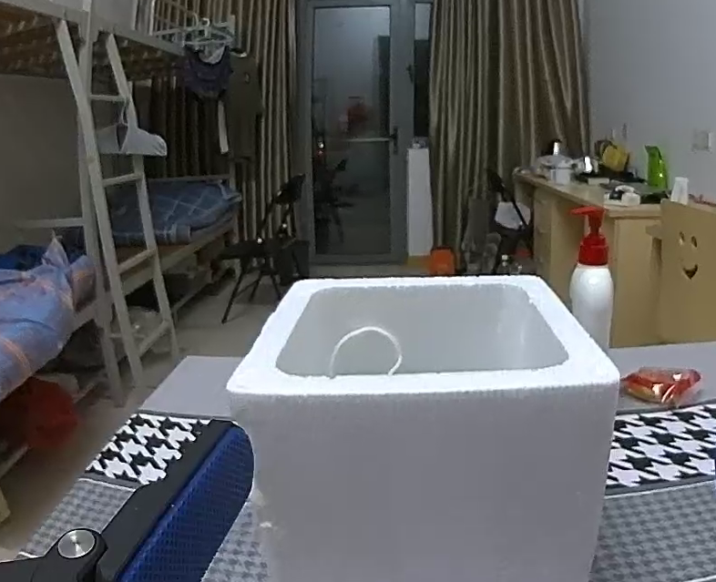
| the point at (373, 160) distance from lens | 392 centimeters |
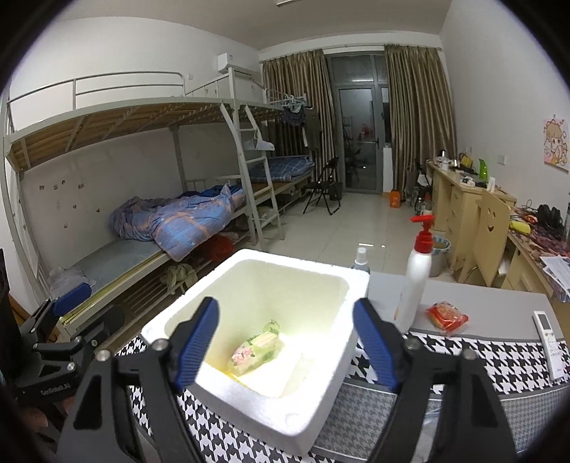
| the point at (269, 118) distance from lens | 300 centimeters |
